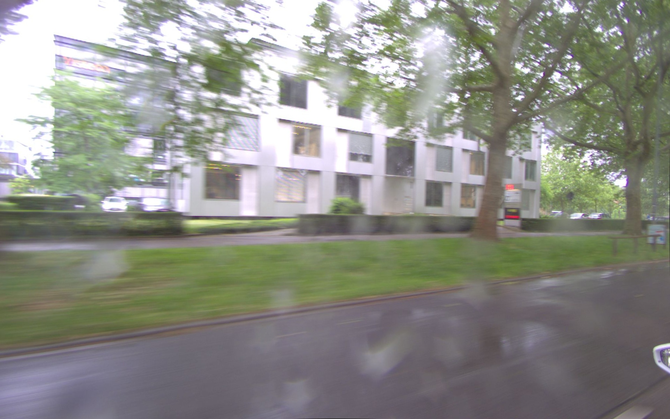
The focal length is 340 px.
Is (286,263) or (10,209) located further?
(10,209)

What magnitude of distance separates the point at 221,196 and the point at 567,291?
20778mm

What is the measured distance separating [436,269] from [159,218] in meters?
9.79

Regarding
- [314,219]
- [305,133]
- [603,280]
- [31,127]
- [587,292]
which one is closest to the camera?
[587,292]

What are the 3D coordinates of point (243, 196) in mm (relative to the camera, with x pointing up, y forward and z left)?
(1033, 24056, 6595)

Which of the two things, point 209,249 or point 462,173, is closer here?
point 209,249

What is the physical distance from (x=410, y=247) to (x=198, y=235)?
6952 millimetres

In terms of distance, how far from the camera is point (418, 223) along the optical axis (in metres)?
18.9

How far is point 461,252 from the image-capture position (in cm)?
1017

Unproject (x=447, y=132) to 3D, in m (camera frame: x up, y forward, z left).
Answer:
(3.07, 13.87, -4.45)

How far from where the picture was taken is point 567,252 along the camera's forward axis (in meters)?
11.7

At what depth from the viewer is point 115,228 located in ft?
38.1

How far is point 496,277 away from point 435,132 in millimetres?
7946

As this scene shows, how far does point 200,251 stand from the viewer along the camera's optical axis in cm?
837

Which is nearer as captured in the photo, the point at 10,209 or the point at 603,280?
the point at 603,280

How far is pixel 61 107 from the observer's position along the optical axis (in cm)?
3369

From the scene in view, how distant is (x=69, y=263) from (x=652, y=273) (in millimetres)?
13224

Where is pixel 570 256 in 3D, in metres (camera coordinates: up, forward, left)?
(-1.32, 10.72, -7.25)

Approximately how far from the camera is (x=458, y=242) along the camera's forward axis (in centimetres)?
1157

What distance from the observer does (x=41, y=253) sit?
22.4 ft

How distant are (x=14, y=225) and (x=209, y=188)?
12784 mm

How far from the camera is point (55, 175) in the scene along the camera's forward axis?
3037 centimetres

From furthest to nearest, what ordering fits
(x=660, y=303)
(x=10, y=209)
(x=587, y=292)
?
(x=10, y=209) > (x=587, y=292) > (x=660, y=303)
